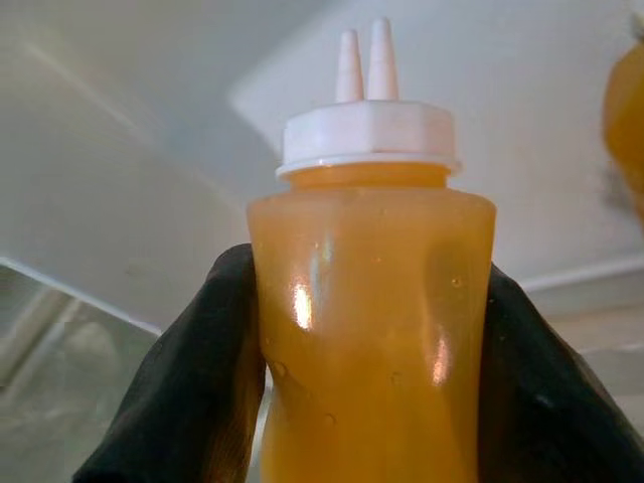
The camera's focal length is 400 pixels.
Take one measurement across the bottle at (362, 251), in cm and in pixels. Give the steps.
Physical size ≈ 4.3 cm
Endpoints: (254, 251), (490, 251)
Apparent size = 490 − 254 = 236 px
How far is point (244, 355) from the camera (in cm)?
6.5
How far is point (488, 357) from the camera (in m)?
0.067
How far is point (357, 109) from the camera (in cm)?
6.6
